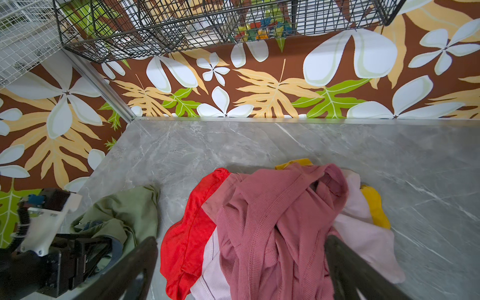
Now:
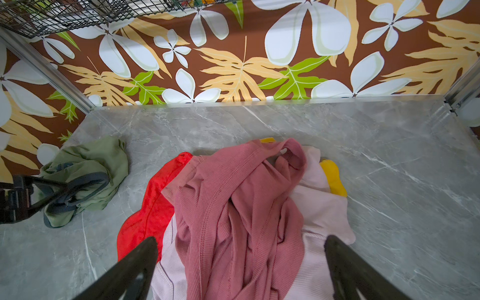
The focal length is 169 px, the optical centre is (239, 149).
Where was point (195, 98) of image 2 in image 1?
[227, 113]
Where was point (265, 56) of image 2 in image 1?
[302, 77]
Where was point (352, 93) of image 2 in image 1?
[393, 115]
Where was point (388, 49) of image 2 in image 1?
[438, 73]
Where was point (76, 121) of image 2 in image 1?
[119, 129]
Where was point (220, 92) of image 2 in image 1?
[253, 108]
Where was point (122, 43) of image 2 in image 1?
[167, 64]
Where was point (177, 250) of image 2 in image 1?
[222, 268]
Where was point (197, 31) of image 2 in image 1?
[238, 54]
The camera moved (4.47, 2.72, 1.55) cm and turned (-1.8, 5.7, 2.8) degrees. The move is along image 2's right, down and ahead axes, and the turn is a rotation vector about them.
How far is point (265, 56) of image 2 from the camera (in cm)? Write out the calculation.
Match in image 1: (302, 77)
Lens distortion: small, but non-square pixels can throw off triangulation
Depth by eye ≈ 43.4 cm
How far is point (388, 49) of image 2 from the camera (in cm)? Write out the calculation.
Match in image 1: (438, 73)
Lens distortion: small, but non-square pixels can throw off triangulation
Depth by eye ≈ 37.4 cm
